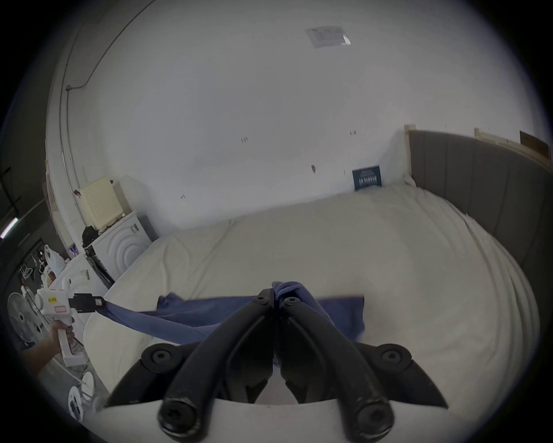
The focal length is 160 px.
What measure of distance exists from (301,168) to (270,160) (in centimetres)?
18.7

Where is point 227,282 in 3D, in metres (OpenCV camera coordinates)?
(-0.168, 0.205, 0.517)

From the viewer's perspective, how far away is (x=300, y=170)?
0.916 metres

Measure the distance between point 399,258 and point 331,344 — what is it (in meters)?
0.442

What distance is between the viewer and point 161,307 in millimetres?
458

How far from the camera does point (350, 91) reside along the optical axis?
64.4 centimetres

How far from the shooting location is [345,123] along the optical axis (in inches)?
29.20

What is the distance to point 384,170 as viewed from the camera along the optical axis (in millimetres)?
817

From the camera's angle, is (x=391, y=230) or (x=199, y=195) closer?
(x=391, y=230)

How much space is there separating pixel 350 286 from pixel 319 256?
0.498ft

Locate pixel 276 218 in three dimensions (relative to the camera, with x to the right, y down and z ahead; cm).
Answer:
(0.2, -1.6, 84.8)

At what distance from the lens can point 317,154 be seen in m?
0.858

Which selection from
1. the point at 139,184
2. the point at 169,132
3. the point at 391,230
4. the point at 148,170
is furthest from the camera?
the point at 139,184

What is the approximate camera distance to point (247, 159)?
932 millimetres

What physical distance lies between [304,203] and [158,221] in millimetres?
1381

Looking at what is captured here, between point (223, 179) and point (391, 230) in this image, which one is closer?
point (391, 230)

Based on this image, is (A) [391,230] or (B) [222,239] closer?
(A) [391,230]

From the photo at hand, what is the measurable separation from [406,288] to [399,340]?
0.130m

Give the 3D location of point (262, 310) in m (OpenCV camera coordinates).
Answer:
(-0.008, 0.049, 0.082)

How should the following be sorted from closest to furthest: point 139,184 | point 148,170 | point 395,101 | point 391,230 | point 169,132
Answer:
point 391,230 < point 395,101 < point 169,132 < point 148,170 < point 139,184

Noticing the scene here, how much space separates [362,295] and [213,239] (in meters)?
0.770

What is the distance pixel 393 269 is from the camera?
1.117 ft

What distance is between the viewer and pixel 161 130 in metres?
0.897
